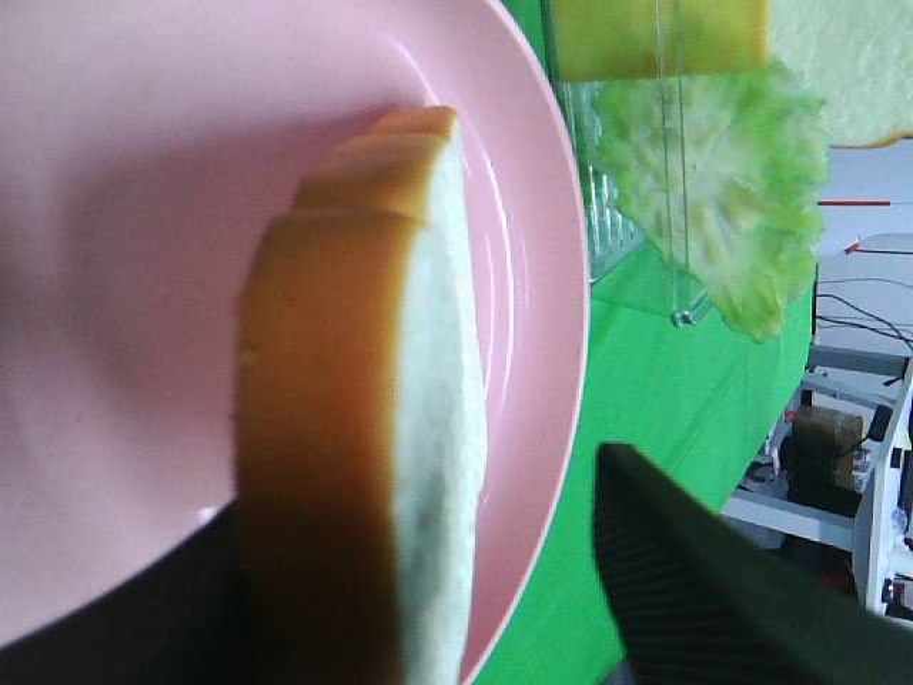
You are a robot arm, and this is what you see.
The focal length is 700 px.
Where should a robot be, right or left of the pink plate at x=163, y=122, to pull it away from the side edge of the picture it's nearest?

right

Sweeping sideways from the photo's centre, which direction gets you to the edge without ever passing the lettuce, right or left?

left

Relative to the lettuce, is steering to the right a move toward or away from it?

toward

